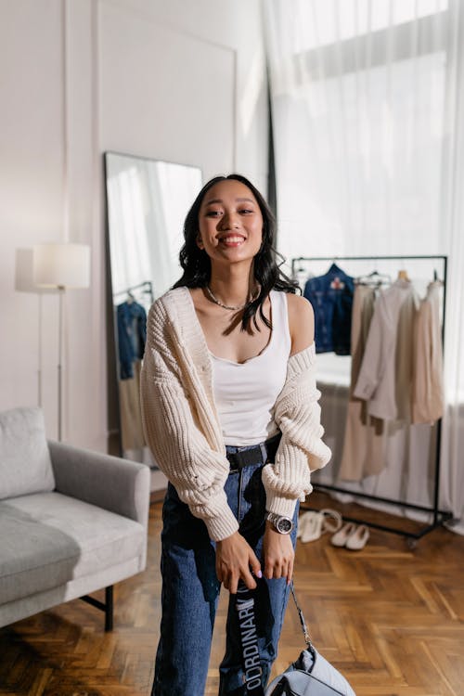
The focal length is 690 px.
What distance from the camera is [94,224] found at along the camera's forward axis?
13.2ft

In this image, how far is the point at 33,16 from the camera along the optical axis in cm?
364

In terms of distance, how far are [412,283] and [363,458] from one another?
1.07 meters

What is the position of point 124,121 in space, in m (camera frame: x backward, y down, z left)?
(-4.12, -1.35, 0.64)

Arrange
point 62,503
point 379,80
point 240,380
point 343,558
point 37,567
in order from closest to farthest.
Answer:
point 240,380 → point 37,567 → point 62,503 → point 343,558 → point 379,80

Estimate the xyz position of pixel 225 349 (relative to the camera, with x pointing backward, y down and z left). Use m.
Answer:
(-1.59, 0.00, 0.02)

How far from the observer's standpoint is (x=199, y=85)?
4535 millimetres

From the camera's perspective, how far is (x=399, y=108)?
13.7 ft

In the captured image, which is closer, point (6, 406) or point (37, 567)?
point (37, 567)

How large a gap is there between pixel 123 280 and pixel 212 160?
113 cm

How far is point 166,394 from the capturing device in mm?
1500

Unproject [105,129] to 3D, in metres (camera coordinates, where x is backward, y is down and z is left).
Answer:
(-4.03, -1.28, 0.74)

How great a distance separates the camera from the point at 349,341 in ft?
13.3

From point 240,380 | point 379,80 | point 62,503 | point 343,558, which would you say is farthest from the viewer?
point 379,80

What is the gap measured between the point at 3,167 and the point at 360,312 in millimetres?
2070

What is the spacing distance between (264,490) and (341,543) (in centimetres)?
223

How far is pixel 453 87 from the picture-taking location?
390cm

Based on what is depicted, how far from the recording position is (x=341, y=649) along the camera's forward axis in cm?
260

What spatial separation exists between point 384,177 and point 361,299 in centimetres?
91

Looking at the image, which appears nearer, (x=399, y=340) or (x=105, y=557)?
(x=105, y=557)

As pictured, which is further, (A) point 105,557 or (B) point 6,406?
(B) point 6,406

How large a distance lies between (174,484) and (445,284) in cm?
255

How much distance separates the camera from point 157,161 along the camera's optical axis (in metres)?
4.28
